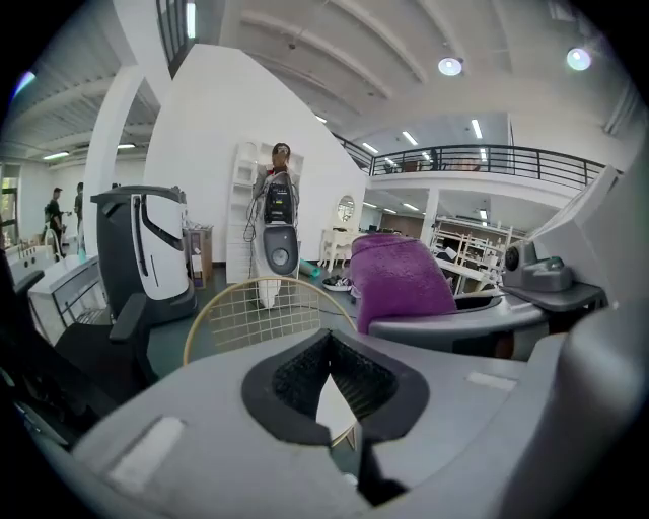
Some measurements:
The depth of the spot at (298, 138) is 2.08 m.
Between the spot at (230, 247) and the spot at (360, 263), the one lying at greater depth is the spot at (230, 247).
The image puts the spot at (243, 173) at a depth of 1.78 m.
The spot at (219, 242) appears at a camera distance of 1.92 m.
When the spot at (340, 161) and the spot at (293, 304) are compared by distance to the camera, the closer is the spot at (293, 304).
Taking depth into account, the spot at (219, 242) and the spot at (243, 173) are 1.02 m apart.
